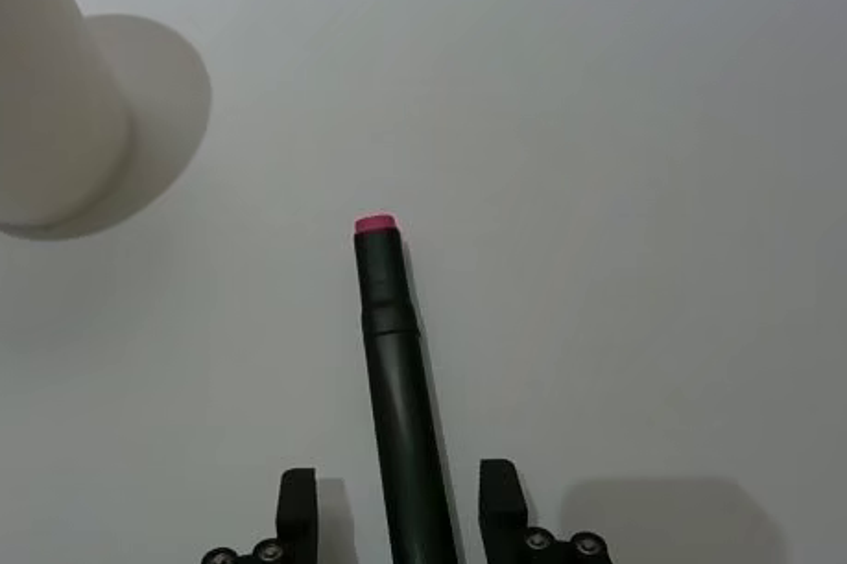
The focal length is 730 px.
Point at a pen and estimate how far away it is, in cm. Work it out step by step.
Pixel: (403, 410)
Endpoints: (374, 434), (440, 425)
Span in the image = √((440 − 374)² + (434 − 425)²) = 67 px
True span ≈ 1.8 cm
Distance = focal length × true span / span in the image = 730 × 1.8 / 67 = 19.6 cm
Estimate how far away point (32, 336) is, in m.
0.23
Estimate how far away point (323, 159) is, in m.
0.24
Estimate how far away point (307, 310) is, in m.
0.22
